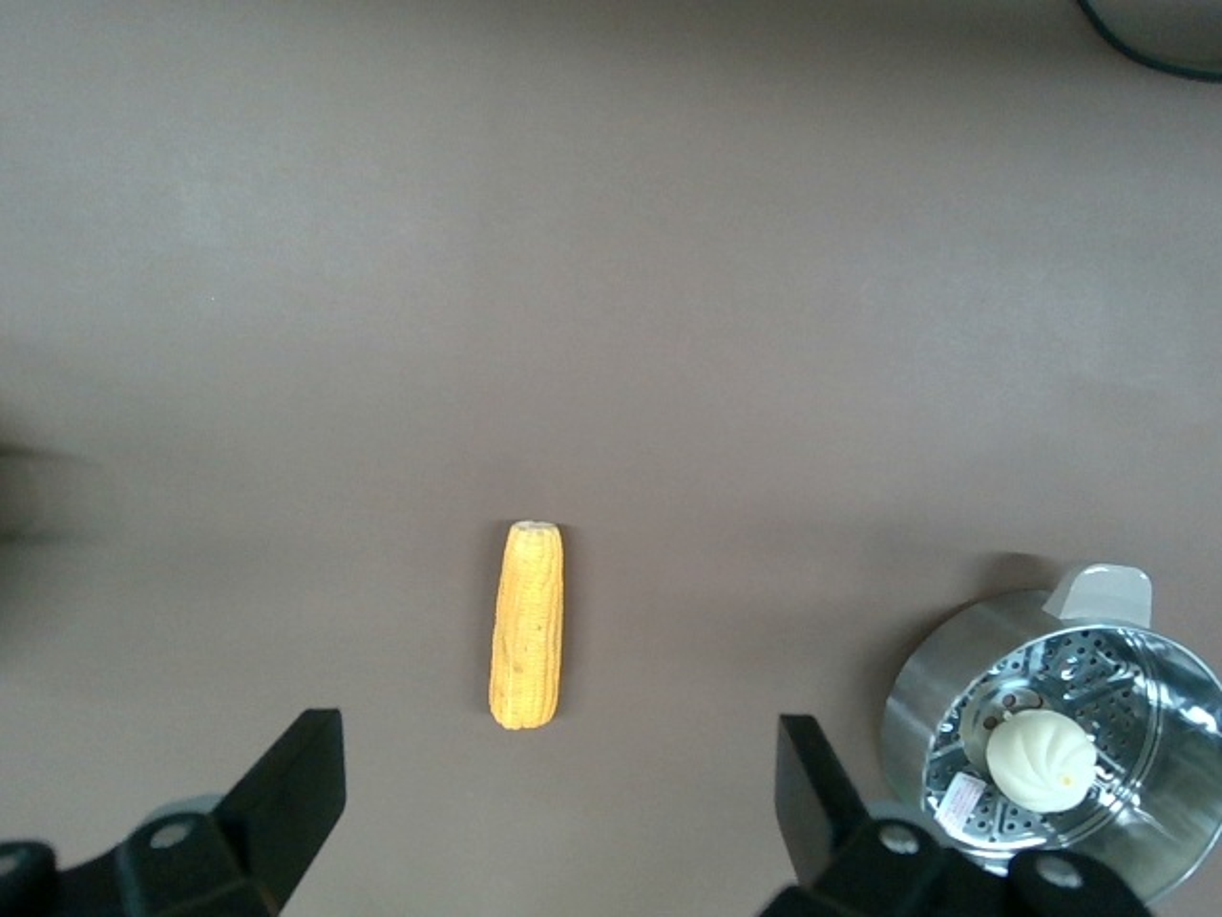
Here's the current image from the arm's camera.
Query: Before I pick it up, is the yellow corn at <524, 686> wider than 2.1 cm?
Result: Yep
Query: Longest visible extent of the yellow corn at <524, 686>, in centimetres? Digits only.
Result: 15.3
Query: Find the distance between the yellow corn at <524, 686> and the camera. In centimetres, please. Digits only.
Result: 53.2
